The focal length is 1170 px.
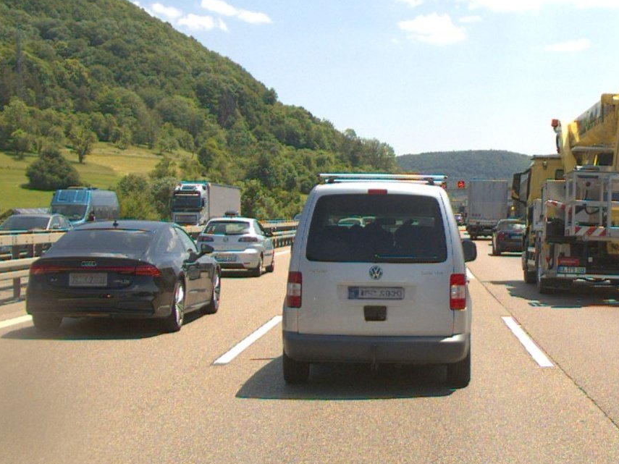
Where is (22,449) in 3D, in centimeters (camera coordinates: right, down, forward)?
(-186, 135, 791)

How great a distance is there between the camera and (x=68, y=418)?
9.06 m

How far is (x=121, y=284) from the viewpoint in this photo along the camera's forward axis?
1464 cm

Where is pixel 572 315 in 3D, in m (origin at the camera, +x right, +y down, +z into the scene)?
(4.12, 1.26, 18.08)

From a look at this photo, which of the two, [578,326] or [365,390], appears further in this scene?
[578,326]

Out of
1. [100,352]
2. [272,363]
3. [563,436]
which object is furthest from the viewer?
[100,352]

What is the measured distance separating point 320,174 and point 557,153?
17.3 meters

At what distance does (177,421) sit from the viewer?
29.3ft

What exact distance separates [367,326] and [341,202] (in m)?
2.35

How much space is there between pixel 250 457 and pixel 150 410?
2.08m

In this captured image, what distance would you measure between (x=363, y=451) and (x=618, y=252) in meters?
14.8

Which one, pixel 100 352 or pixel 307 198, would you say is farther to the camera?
pixel 100 352

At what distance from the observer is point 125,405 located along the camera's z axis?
966 cm

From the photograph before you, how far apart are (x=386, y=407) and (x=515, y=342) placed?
5164mm

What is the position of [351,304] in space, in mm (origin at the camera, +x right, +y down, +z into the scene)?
(354, 582, 9872)

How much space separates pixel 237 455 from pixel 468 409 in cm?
260

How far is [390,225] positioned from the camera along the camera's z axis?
10.1 metres

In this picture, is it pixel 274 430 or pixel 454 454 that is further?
pixel 274 430

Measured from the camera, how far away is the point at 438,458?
744cm

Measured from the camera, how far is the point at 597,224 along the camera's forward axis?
20.3 meters

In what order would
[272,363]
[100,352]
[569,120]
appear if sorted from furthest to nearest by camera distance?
[569,120] → [100,352] → [272,363]

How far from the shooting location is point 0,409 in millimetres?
9609

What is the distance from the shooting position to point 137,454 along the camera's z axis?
25.6 ft
